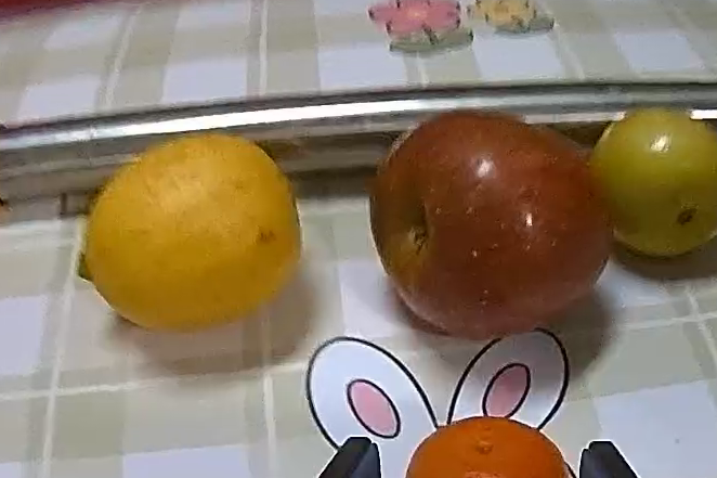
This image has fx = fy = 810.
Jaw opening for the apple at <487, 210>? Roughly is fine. 6 centimetres.
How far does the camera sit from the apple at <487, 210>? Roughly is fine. 20 centimetres.
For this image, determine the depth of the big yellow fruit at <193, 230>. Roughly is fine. 20 centimetres.
